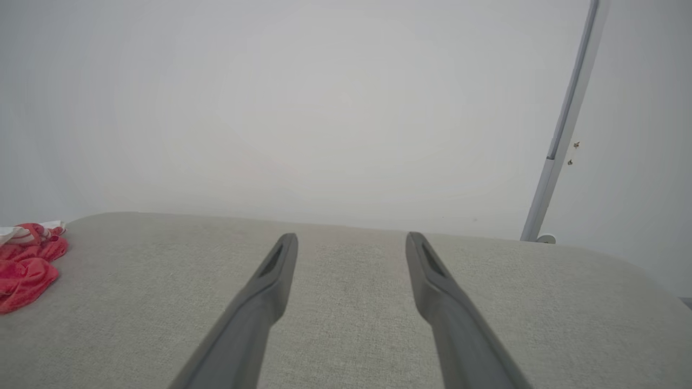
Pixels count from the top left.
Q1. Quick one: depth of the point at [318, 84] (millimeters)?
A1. 538 mm

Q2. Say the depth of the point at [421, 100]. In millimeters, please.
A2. 528 mm

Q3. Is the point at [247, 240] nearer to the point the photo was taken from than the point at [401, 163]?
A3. yes

